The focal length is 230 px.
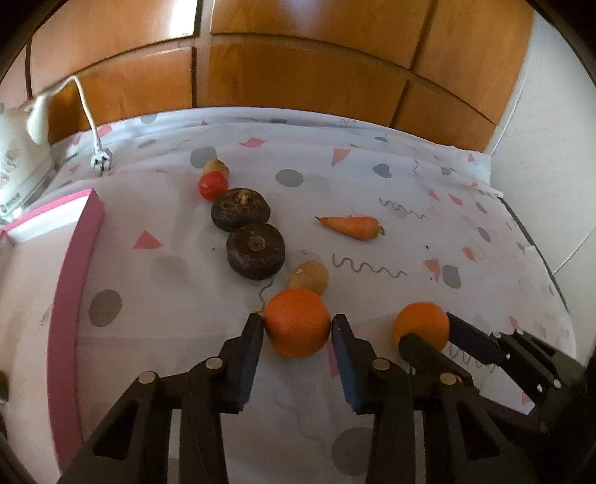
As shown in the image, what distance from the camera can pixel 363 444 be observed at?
0.314 feet

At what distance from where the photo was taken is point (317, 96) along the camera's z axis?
0.325 m

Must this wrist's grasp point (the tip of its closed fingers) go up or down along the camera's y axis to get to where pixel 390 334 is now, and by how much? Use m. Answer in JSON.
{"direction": "down", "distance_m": 0.019}

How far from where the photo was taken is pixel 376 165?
0.277 meters

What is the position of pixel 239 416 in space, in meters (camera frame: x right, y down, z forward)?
(-0.030, 0.084, 0.099)

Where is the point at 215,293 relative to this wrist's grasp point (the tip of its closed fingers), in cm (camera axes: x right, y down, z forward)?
(-5.2, -1.2, 1.2)

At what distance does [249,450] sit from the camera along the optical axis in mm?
87

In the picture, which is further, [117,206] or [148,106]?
[148,106]

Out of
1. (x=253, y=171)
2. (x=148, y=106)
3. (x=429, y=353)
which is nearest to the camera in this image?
(x=429, y=353)

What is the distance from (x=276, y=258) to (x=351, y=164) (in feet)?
0.607

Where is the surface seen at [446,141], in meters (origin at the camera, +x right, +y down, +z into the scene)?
(0.378, -0.295, 0.423)

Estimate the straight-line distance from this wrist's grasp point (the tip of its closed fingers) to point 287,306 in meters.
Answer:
0.020

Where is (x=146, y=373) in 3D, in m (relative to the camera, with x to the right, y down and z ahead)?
(-0.057, 0.044, 0.065)

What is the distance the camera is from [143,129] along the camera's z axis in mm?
258

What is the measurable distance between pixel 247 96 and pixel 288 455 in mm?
439

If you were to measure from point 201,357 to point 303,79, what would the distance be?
0.406 metres

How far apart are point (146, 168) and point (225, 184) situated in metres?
0.109

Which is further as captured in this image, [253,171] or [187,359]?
[253,171]

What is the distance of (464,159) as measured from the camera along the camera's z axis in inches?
15.47

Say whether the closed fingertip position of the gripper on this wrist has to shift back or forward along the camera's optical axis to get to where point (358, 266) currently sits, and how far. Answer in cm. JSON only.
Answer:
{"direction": "forward", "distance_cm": 5.2}

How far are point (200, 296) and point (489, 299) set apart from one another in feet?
0.926

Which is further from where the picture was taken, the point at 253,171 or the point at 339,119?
the point at 339,119

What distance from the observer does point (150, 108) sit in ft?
0.866

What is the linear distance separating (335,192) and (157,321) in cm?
20.7

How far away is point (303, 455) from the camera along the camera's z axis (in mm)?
90

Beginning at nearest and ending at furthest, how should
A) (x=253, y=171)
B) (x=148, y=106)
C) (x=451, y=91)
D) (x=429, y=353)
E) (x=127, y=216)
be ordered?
(x=429, y=353), (x=127, y=216), (x=253, y=171), (x=148, y=106), (x=451, y=91)

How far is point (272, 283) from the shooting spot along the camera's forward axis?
157mm
